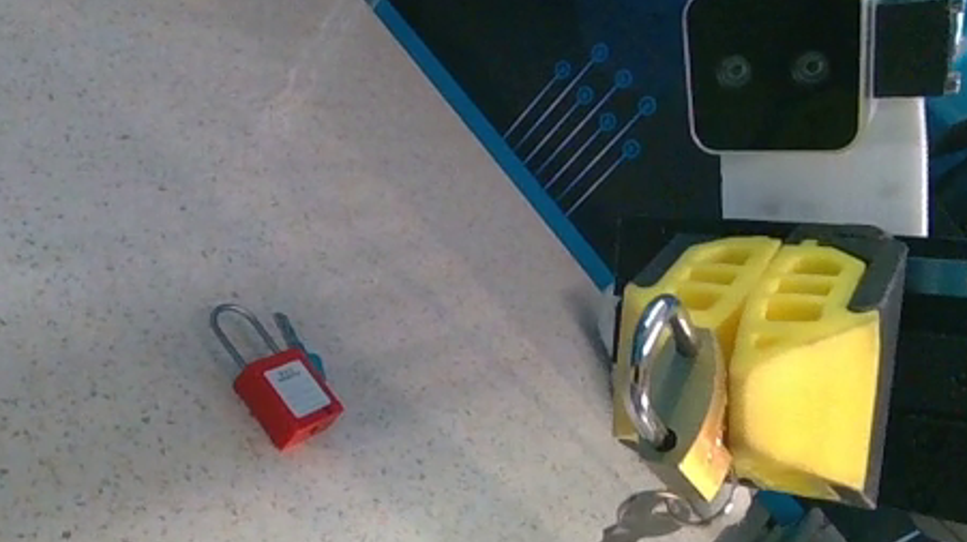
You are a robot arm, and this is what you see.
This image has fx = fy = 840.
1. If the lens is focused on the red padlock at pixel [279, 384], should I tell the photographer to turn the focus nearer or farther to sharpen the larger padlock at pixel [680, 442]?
nearer
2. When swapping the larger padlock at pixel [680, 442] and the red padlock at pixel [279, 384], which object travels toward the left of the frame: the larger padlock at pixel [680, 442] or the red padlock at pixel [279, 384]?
the larger padlock
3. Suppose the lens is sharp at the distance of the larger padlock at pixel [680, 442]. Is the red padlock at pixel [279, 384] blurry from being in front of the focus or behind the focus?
behind the focus
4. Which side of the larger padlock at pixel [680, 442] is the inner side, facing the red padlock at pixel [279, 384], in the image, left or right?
left
